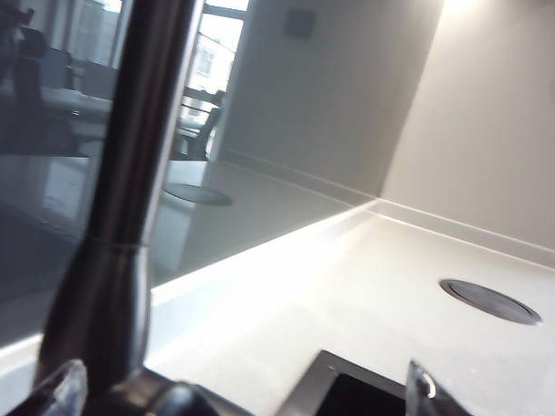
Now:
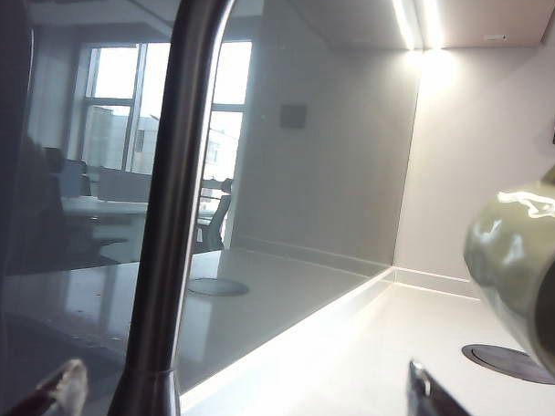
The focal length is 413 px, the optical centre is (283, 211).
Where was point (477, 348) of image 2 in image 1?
[455, 284]
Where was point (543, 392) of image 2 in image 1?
[514, 331]
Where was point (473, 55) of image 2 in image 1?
out of view
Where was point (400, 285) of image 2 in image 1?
[383, 217]
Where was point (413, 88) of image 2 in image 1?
[432, 10]
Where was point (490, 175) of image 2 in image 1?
[495, 117]
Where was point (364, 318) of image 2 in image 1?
[346, 245]
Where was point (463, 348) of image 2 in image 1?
[441, 282]
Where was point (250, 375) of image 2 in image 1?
[228, 280]
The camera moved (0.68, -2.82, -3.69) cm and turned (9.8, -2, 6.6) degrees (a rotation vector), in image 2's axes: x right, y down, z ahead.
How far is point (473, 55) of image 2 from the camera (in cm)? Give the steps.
Match in image 1: out of view, so can't triangulate
Depth by eye ≈ 122.3 cm
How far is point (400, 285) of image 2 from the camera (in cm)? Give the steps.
Match in image 1: (383, 217)
Lens distortion: small
Without the rotation = (383, 217) rotated by (-9.8, 2, -6.6) degrees = (404, 276)
Parallax in y = 276 − 285 = -9 px, too small to triangulate
Depth by eye ≈ 131.6 cm
